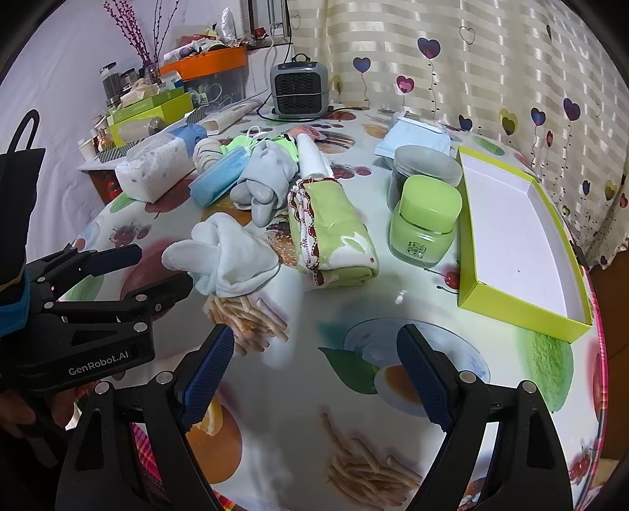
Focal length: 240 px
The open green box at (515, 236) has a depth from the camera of 0.210 m.
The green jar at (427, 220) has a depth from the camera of 0.155 m.
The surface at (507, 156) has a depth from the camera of 0.372 m.
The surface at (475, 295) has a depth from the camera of 0.146 m.
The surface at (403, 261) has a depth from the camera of 0.196 m.
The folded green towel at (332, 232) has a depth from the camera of 0.178 m.
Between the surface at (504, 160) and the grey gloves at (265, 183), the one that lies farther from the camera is the surface at (504, 160).
